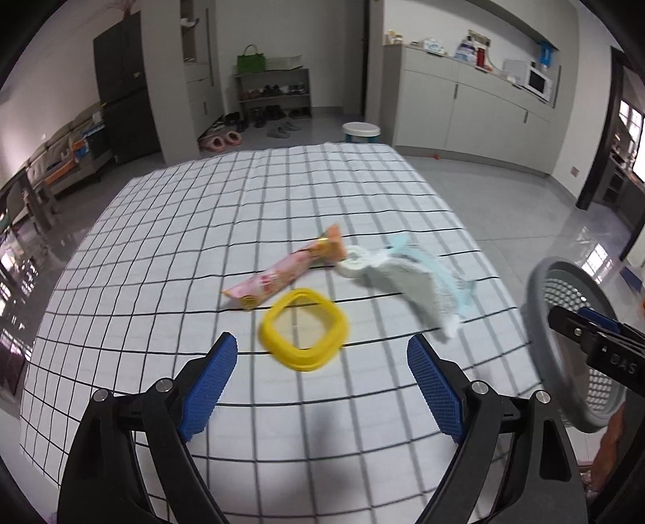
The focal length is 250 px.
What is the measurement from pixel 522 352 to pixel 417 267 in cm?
15.3

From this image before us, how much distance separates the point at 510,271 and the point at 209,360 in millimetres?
1161

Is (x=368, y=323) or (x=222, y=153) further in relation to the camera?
(x=222, y=153)

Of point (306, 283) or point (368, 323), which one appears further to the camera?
point (306, 283)

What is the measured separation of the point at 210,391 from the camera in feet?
0.257

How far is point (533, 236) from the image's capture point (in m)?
1.035

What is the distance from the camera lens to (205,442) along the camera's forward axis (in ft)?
0.468

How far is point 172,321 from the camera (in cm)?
21.8

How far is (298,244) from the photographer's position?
0.963ft

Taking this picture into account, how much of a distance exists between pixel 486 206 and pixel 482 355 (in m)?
1.373

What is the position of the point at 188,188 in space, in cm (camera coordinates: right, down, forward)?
(-25.9, -15.6, 40.7)

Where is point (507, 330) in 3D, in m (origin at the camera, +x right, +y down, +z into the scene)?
(0.196, 0.064, 0.204)

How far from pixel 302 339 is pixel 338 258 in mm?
91

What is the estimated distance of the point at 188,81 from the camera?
1.290 meters

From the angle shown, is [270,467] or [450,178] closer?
[270,467]

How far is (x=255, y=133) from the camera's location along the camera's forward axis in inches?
80.60

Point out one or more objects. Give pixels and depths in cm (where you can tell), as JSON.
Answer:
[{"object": "pale blue-and-white packet", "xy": [419, 286], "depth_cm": 21.8}, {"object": "checked tablecloth", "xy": [202, 242], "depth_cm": 29.8}, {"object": "pink snack wrapper", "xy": [282, 272], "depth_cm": 22.3}, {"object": "grey perforated waste basket", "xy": [538, 319]}, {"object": "yellow plastic ring", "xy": [304, 329]}, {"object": "small white tape roll", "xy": [357, 260], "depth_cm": 26.1}]

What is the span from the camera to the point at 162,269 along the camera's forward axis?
26.8 cm
